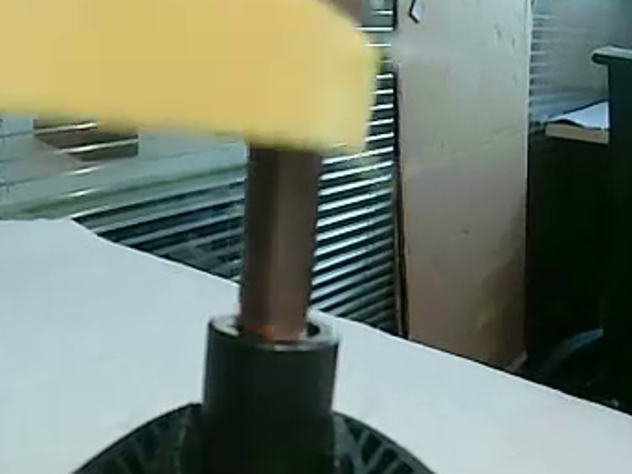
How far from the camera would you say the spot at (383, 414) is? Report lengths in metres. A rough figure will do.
It's roughly 0.45 metres from the lens.

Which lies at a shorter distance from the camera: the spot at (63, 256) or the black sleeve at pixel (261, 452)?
The black sleeve at pixel (261, 452) is closest.

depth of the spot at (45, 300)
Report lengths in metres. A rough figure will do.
0.58 metres or so.

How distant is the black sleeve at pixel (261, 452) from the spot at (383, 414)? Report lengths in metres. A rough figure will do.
roughly 0.34 metres

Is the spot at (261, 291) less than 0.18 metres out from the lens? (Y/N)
Y

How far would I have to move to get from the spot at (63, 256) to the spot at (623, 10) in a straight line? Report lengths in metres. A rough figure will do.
approx 2.10 metres

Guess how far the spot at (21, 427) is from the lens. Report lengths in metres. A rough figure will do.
Looks like 0.42 metres.

